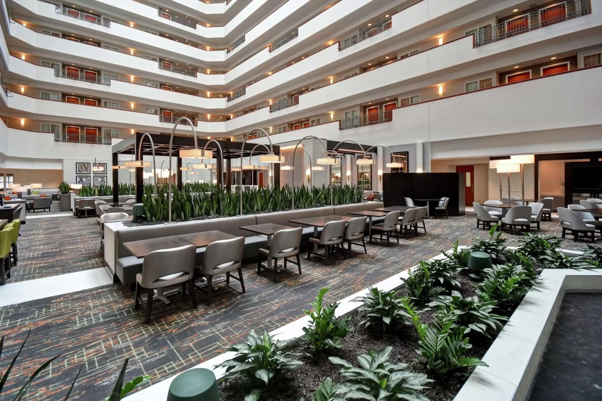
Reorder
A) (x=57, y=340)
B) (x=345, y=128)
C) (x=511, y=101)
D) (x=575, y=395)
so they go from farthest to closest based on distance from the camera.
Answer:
1. (x=345, y=128)
2. (x=511, y=101)
3. (x=57, y=340)
4. (x=575, y=395)

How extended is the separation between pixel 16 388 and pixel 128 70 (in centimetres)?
2390

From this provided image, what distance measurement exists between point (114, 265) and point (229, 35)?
24825mm

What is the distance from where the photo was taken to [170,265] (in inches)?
126

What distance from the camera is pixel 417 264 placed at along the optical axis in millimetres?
4879

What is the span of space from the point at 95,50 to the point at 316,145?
1681 centimetres

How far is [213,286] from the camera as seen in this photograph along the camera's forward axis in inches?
163

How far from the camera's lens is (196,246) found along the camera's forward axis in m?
3.52

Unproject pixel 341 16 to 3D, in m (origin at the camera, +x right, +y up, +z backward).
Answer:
(2.18, 10.01, -15.44)

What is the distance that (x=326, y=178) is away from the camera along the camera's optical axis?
14703 mm

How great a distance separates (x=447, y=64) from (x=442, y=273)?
38.8 ft

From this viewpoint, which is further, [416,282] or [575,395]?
[416,282]

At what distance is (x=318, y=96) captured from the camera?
683 inches

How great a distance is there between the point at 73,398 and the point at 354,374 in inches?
78.8

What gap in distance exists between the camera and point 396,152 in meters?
13.9

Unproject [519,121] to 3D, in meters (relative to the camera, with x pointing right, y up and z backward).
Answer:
(7.87, 2.85, -10.20)

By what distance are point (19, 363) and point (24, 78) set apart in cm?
2160

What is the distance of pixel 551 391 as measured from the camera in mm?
2031

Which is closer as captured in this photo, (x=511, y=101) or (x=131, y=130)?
(x=511, y=101)

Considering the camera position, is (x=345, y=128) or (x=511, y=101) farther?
(x=345, y=128)

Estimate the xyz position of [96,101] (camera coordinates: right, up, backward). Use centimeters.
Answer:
(-1474, 713, -2045)

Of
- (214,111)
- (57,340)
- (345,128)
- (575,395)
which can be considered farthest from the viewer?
(214,111)

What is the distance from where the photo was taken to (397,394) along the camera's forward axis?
1.56 metres
